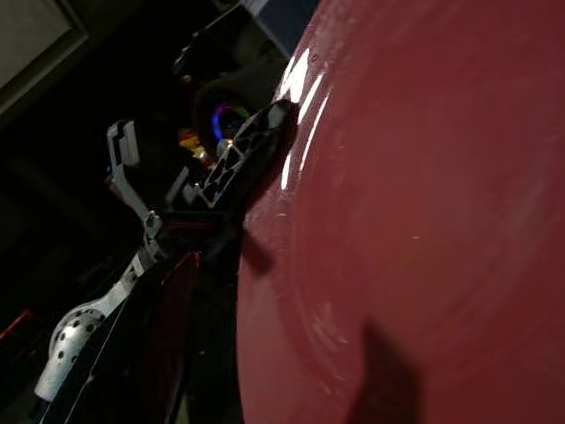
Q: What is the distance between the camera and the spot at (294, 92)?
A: around 8.7in
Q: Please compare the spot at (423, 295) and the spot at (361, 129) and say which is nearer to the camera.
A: the spot at (423, 295)
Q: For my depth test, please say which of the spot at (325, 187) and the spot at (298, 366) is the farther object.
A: the spot at (325, 187)
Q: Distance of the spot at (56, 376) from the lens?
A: around 11.3in
